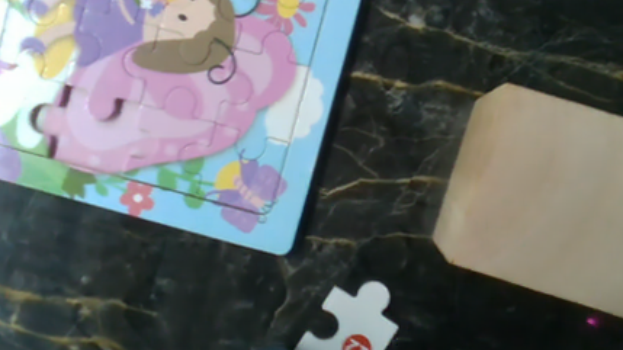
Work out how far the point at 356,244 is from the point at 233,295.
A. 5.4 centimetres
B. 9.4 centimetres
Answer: A. 5.4 centimetres
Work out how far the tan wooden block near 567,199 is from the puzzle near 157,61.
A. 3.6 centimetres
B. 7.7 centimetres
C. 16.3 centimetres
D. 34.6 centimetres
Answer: C. 16.3 centimetres
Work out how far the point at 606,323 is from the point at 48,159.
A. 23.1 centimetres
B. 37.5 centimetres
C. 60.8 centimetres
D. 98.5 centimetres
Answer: A. 23.1 centimetres
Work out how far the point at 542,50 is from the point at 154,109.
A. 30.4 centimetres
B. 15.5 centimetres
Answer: B. 15.5 centimetres
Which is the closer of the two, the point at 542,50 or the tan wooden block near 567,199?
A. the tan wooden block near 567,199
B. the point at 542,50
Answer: A. the tan wooden block near 567,199
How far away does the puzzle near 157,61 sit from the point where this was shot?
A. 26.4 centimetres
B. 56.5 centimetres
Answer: A. 26.4 centimetres
